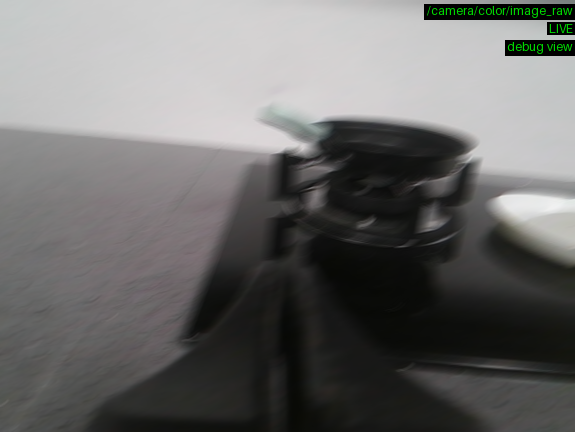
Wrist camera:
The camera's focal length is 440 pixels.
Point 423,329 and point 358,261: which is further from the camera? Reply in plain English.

That's point 358,261.

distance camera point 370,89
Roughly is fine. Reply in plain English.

About 70 centimetres from the camera.

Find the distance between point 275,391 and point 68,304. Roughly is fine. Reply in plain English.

~25 centimetres

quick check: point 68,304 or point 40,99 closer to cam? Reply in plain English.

point 68,304

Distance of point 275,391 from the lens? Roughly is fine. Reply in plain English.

It's roughly 8 centimetres from the lens.

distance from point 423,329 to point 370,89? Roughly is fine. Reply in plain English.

~49 centimetres

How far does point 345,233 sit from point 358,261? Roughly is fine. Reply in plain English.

Best guess: 4 centimetres.

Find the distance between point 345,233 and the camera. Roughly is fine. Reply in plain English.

Somewhere near 40 centimetres.

